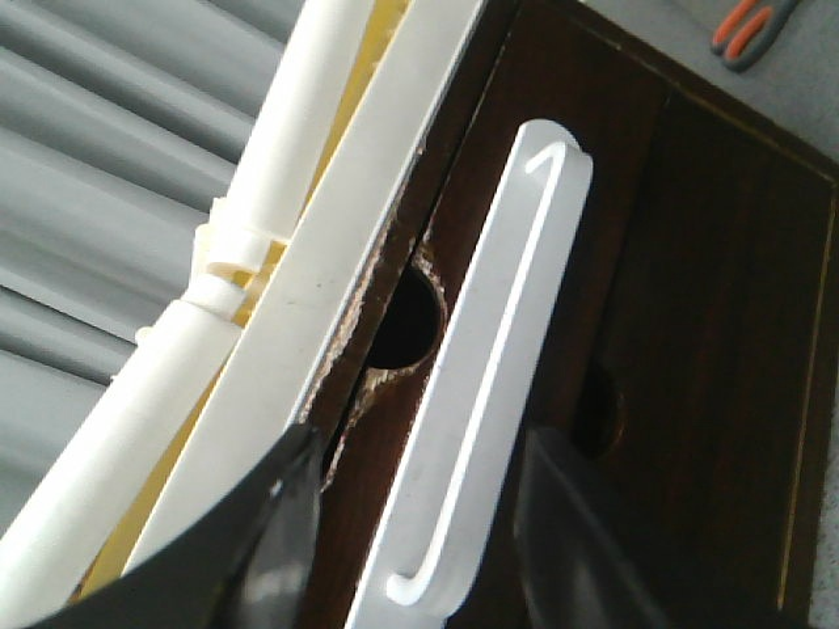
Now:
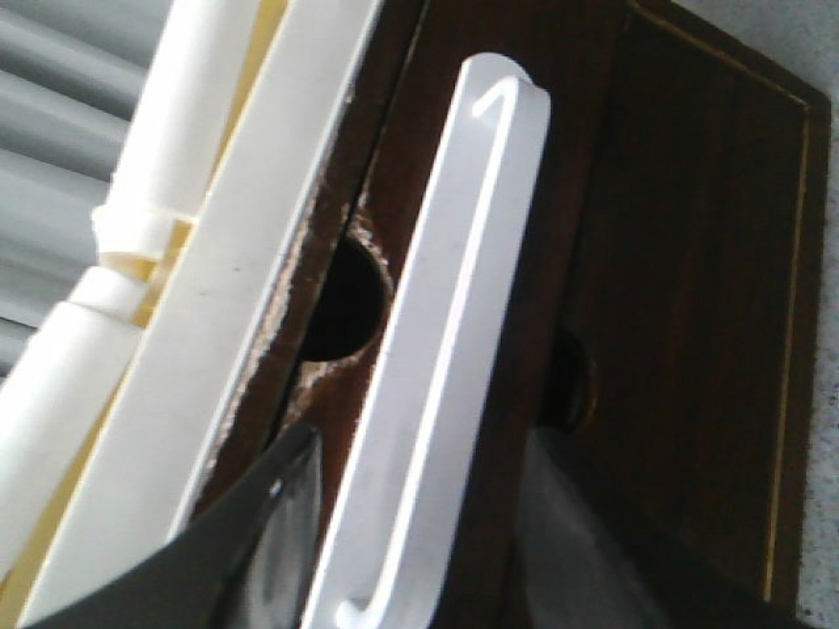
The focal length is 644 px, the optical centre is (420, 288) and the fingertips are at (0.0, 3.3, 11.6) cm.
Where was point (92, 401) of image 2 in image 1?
[198, 383]
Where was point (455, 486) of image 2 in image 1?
[495, 482]
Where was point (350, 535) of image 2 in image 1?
[401, 518]
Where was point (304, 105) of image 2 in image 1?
[383, 153]
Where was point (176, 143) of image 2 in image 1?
[277, 176]
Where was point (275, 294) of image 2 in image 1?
[350, 308]
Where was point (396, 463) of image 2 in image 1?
[444, 460]
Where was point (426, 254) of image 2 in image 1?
[478, 286]
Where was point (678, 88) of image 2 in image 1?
[712, 160]
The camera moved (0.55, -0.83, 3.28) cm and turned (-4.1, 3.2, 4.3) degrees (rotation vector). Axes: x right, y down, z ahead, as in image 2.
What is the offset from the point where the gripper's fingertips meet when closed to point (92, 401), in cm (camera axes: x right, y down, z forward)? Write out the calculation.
In image 1: (198, 383)
Lens distortion: small
Without the rotation = (198, 383) rotated by (4.1, -3.2, -4.3) degrees = (165, 356)
Shift in x = 165 - 92 = 73 px
Pixels from centre = 165 - 420 = -255 px
Depth = (focal length * move right - pixels from centre * move ahead) / shift = (644 * 0.55 - (-255) * 3.28) / 73 = (354.2 - (-836.4)) / 73 = 1190.6 / 73 = 16.3 cm
Right of the camera = (x - centre x) * depth / focal length = (92 - 420) * 16.3 / 644 = -8.3 cm
Down from the camera = (y - centre y) * depth / focal length = (401 - 288) * 16.3 / 644 = 2.9 cm
Offset = (right, down, depth) - fingertips = (-8.3, 2.9, 16.3) - (0.0, 3.3, 11.6) = (-8.3, -0.4, 4.7) cm
Would closing now pinch that exact spot? no
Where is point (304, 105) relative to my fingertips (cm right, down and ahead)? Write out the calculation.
In image 1: (383, 153)
Lens distortion: small
Without the rotation = (383, 153) rotated by (4.1, -3.2, -4.3) degrees = (334, 108)
Shift in x = 334 - 304 = 30 px
Pixels from centre = 334 - 420 = -86 px
Depth = (focal length * move right - pixels from centre * move ahead) / shift = (644 * 0.55 - (-86) * 3.28) / 30 = (354.2 - (-282.08)) / 30 = 636.28 / 30 = 21.2 cm
Right of the camera = (x - centre x) * depth / focal length = (304 - 420) * 21.2 / 644 = -3.8 cm
Down from the camera = (y - centre y) * depth / focal length = (105 - 288) * 21.2 / 644 = -6.0 cm
Offset = (right, down, depth) - fingertips = (-3.8, -6.0, 21.2) - (0.0, 3.3, 11.6) = (-3.8, -9.3, 9.6) cm
Would closing now pinch that exact spot? no
